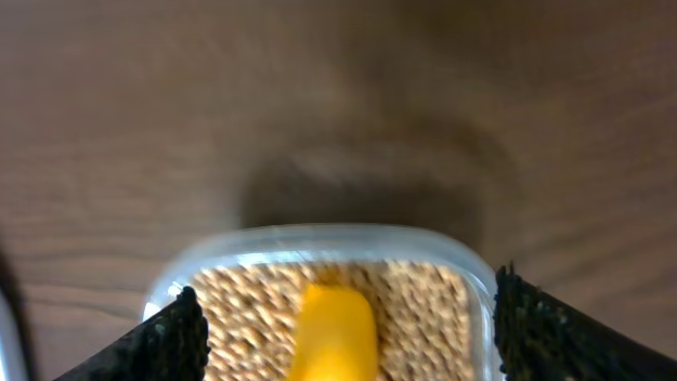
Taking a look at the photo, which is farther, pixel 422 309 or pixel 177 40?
pixel 177 40

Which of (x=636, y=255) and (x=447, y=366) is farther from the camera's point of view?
(x=636, y=255)

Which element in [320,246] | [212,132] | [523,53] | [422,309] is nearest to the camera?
[320,246]

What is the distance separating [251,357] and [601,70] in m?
0.239

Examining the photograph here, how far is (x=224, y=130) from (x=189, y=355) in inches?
6.20

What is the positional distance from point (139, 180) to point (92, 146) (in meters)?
0.038

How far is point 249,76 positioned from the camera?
0.208 m

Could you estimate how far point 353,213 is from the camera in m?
0.215

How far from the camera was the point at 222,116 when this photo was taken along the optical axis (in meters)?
0.214

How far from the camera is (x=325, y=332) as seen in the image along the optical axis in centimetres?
15.1

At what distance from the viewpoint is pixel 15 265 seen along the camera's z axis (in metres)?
0.246

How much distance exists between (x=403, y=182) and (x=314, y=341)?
10.3 centimetres

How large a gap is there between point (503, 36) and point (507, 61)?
14mm

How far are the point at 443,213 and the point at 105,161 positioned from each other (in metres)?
0.217

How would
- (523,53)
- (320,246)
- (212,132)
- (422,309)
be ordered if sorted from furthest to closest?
(212,132)
(523,53)
(422,309)
(320,246)

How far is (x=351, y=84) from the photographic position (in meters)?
0.203

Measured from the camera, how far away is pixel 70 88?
0.726 ft

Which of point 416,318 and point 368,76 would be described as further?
point 368,76

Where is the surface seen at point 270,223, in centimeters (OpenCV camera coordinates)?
(-4.3, 2.1, 22.1)

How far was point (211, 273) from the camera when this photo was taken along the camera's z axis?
0.543 ft

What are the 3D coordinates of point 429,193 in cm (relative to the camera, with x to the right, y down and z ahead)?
(5.4, 0.2, 20.8)

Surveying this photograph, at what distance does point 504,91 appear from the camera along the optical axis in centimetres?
19.5

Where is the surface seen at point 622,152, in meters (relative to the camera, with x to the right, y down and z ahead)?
(0.158, -0.021, 0.194)
